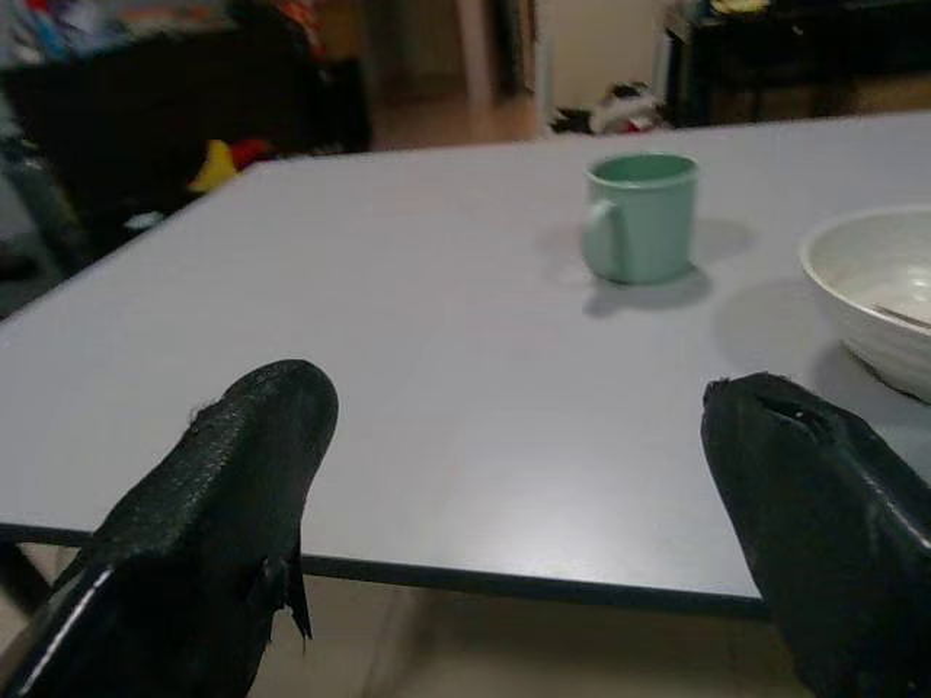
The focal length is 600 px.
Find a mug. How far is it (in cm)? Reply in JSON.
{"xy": [642, 195], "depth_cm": 37.8}
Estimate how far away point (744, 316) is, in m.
0.36
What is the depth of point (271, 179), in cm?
81.2
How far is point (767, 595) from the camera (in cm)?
8.1
